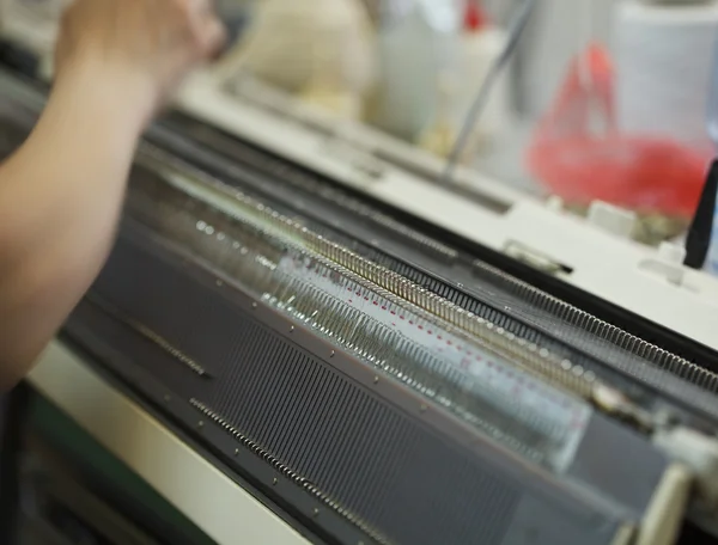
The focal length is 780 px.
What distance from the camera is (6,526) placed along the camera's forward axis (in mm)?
918

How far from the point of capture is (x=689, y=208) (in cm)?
93

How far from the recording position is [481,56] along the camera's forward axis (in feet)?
3.84

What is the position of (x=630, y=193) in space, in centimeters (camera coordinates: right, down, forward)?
(34, -10, 98)

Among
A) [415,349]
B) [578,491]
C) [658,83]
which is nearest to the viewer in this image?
[578,491]

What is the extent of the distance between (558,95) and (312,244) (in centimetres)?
60

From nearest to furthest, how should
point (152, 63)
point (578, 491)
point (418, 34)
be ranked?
point (578, 491)
point (152, 63)
point (418, 34)

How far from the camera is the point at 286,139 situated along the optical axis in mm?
972

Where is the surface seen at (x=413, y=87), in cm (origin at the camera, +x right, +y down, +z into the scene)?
(8, -28, 116)

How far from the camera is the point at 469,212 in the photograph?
2.75ft

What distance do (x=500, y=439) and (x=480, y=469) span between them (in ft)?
0.09

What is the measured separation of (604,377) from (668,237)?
374 mm

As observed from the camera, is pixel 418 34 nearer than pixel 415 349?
No

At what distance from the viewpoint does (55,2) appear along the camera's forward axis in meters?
1.35

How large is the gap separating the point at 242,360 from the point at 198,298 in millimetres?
90

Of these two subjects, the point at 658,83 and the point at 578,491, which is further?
the point at 658,83

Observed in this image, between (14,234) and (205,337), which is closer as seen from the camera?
(14,234)

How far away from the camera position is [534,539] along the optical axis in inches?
20.9

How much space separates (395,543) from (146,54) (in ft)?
1.71

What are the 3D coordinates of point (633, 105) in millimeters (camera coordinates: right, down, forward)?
(361, -219, 1025)

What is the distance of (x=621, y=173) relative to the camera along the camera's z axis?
99 cm

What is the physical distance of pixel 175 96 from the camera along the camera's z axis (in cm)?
100

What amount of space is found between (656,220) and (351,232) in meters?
0.38
